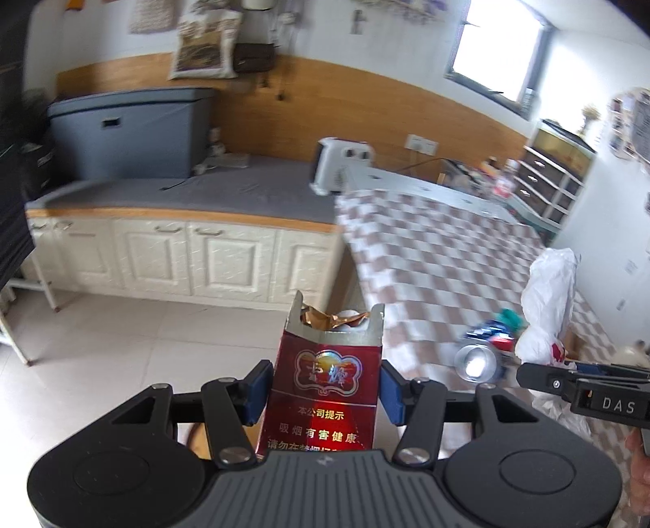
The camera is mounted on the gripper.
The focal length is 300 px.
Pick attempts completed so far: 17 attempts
Find out if the cabinets @ (175, 253) is farther than 2000 millimetres from the camera
Yes or no?
Answer: no
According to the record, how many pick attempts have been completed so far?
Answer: 17 attempts
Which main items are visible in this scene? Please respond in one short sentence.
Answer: The scene includes a gripper, a red box, a covered table, a large grey bin, a white toaster-like appliance, a white plastic bag and white cabinets.
Can you tell how far pixel (381, 214) is from the camera? Measure in millimeters.
Answer: Maybe 655 millimetres.
Is it the case that the red cigarette pack @ (322, 382) lies farther from the camera than the table @ (439, 252)? Yes or no?
Answer: no
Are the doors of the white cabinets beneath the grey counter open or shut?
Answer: They are shut.
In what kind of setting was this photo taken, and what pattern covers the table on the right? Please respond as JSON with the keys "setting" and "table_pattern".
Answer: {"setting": "indoor room", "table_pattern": "checkered"}
